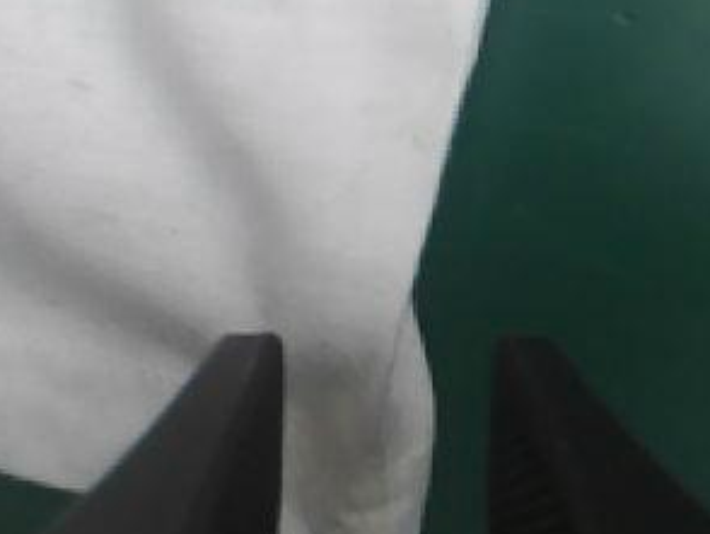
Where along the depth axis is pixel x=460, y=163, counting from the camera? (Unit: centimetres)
Its depth is about 15.1 cm.
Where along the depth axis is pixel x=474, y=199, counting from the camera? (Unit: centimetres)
Its depth is about 15.2 cm.
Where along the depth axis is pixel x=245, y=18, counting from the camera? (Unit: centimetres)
Its depth is about 13.9 cm.
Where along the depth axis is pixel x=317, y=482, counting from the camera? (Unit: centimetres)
Its depth is about 15.9 cm.
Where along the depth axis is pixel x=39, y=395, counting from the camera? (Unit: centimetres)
Its depth is about 16.3 cm.
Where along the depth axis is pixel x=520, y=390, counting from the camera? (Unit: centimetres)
Its depth is about 10.7 cm.
